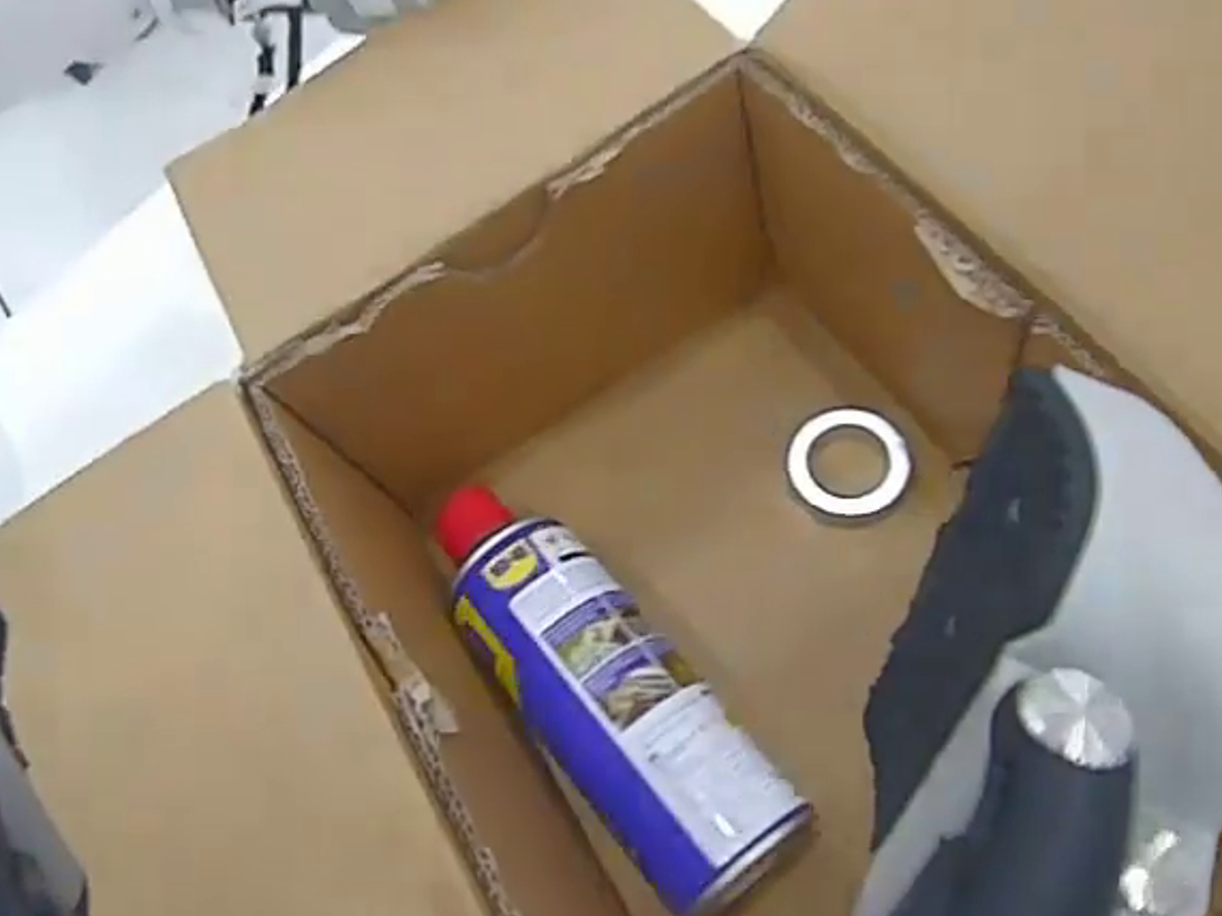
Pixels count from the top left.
From the image, the width of the spray can is estimated at 66 mm.
Physically, the spray can is about 202 mm in length.
